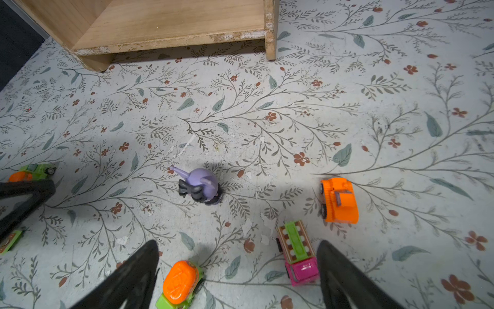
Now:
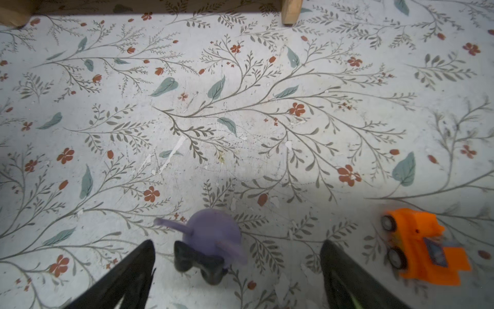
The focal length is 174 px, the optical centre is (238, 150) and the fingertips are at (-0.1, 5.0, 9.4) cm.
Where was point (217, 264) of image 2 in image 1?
[200, 190]
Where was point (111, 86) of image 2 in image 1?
[153, 105]
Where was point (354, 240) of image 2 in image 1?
[299, 200]
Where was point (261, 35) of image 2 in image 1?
[252, 68]
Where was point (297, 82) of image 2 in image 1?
[273, 98]
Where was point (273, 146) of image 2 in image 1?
[251, 140]
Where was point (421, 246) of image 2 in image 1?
[333, 197]
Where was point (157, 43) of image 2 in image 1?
[183, 77]
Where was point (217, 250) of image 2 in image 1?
[200, 182]
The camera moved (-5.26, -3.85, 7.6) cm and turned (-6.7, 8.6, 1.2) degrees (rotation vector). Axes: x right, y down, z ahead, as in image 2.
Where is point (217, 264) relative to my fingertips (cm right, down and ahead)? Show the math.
Same point in image 1: (200, 190)
Lens distortion: small
Without the rotation = (200, 190) rotated by (6.7, -8.6, -1.2) degrees = (173, 171)
Parallax in y = 171 - 264 = -93 px
Pixels from centre = 171 - 150 = 21 px
Depth = (focal length × move down - pixels from centre × move ahead) / parallax = (174 × (-3.85) - 21 × 7.6) / (-93) = (-669.9 - 159.6) / (-93) = -829.5 / (-93) = 8.9 cm
Right of the camera ≈ -1.1 cm
Down from the camera ≈ 5.5 cm
Offset = (right, down, depth) - fingertips = (-1.1, 5.5, 8.9) - (-0.1, 5.0, 9.4) = (-1.0, 0.5, -0.5) cm
Between the fingers? yes
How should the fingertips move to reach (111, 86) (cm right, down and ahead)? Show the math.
Same point in image 1: (153, 105)
Lens distortion: small
Without the rotation = (153, 105) rotated by (6.7, -8.6, -1.2) degrees = (112, 79)
Parallax in y = 79 - 86 = -7 px, too small to triangulate
Depth by eye ≈ 20.6 cm
Right of the camera ≈ -15.0 cm
Down from the camera ≈ -7.1 cm
Offset = (right, down, depth) - fingertips = (-15.0, -7.1, 20.6) - (-0.1, 5.0, 9.4) = (-14.9, -12.1, 11.2) cm
Between the fingers? no
